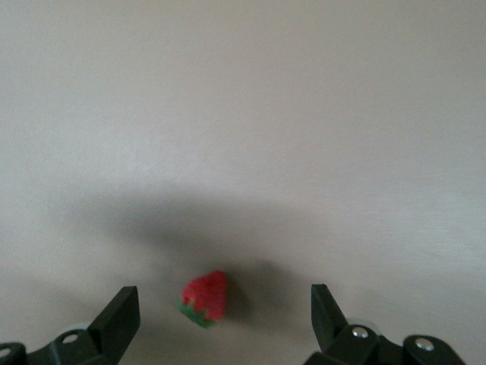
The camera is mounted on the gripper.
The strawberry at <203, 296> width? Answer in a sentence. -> To fit around the strawberry at <203, 296>, the fingers should spread 3cm.
